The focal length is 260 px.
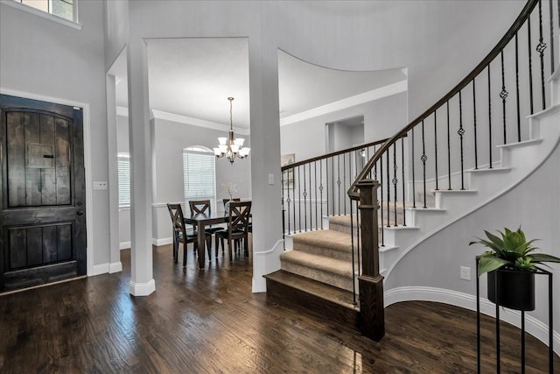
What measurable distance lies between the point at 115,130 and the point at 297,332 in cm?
376

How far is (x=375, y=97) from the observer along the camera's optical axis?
478 centimetres

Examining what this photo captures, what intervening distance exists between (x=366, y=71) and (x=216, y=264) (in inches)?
146

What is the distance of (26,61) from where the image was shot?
322cm

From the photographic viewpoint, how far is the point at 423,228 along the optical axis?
2.62 m

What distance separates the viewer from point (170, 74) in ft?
12.5

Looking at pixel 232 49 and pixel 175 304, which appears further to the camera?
pixel 232 49

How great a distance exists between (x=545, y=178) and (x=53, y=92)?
17.5 feet

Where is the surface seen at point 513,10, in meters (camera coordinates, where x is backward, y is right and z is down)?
(-2.98, 2.69, -2.03)

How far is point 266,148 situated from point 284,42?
1.38 meters

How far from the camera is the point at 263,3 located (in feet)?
9.75

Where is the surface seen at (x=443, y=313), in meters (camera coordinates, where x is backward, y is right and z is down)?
(-2.45, 1.55, 1.20)

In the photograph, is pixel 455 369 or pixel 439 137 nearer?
pixel 455 369

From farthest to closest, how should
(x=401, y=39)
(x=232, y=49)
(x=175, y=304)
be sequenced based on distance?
(x=401, y=39) > (x=232, y=49) > (x=175, y=304)

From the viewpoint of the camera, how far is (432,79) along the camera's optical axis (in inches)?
143

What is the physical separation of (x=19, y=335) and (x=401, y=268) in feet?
11.5

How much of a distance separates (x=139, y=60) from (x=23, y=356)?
2888 mm

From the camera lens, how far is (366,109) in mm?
4953

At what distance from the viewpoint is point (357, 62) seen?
3.80m

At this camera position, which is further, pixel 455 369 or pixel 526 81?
pixel 526 81

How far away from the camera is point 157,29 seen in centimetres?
294

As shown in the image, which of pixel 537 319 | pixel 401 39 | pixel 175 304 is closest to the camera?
pixel 537 319

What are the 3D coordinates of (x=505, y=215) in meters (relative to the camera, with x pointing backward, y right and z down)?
(-2.24, 1.96, 0.24)
